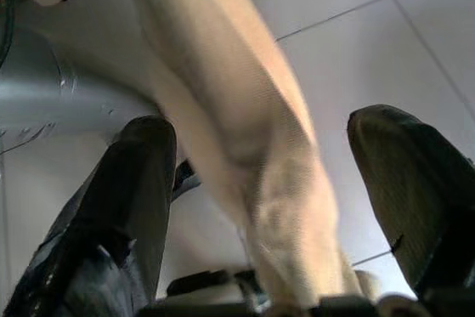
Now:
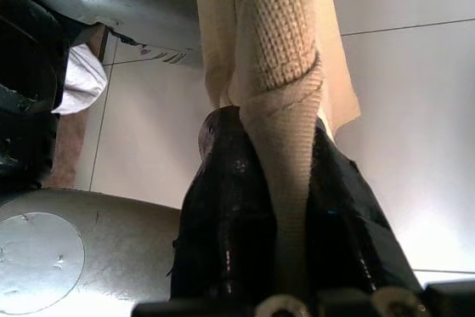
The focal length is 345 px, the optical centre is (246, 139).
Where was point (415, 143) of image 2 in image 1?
[332, 137]
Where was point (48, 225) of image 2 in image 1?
out of view
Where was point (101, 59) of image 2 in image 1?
out of view
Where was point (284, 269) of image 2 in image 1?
moved
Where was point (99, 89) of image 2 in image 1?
out of view
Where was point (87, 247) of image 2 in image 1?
out of view
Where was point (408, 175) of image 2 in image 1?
[336, 169]
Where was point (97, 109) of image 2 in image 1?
out of view
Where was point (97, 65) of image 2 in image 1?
out of view
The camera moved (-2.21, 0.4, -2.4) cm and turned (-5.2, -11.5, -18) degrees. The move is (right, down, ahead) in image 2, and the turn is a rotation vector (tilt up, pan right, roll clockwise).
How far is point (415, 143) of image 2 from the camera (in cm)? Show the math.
Match in image 1: (332, 137)
Lens distortion: small
Corrected for the turn = (332, 137) rotated by (5.2, 11.5, 18) degrees = (411, 145)
Parallax in x = 411 − 415 = -4 px, too small to triangulate
Estimated depth ≈ 69.1 cm
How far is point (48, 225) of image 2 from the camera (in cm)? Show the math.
Match in image 1: out of view, so can't triangulate
Estimated depth ≈ 18.1 cm
